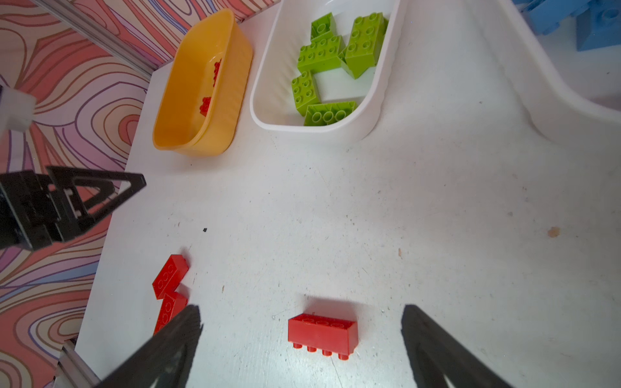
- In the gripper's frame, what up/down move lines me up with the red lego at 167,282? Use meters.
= down: 0.195
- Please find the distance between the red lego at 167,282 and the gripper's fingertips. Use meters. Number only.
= 0.349
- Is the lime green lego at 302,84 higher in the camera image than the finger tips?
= yes
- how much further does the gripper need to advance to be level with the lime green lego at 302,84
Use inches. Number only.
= 10.7
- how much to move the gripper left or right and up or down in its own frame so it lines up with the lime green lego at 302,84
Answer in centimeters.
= right: 1.0, then up: 7.8
